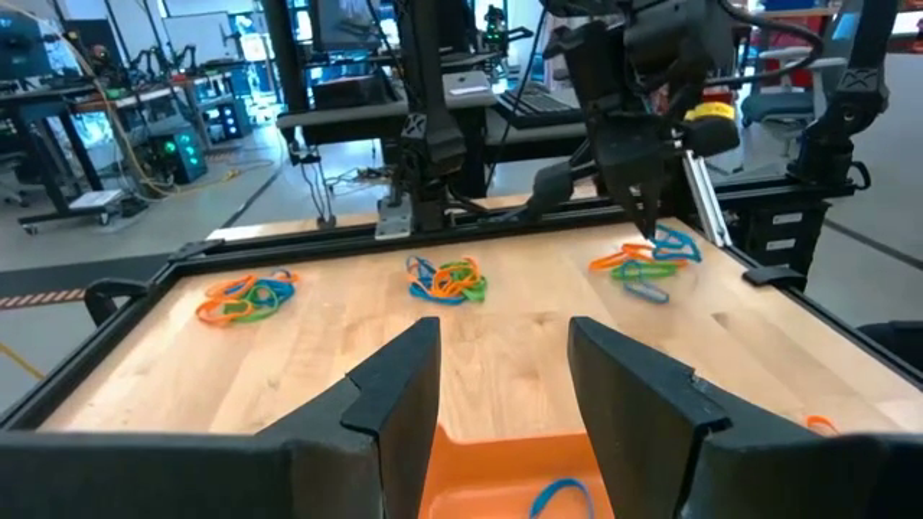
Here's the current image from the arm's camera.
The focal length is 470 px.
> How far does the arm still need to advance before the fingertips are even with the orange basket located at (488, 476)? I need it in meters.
About 0.144 meters.
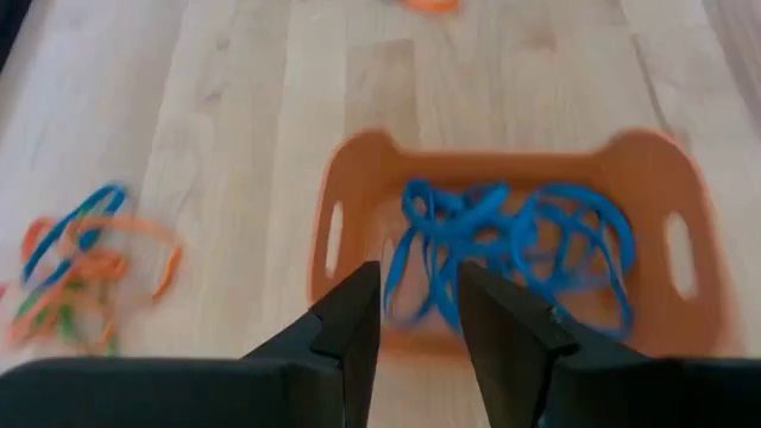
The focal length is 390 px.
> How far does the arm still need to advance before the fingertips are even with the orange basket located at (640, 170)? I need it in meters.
About 0.072 meters.
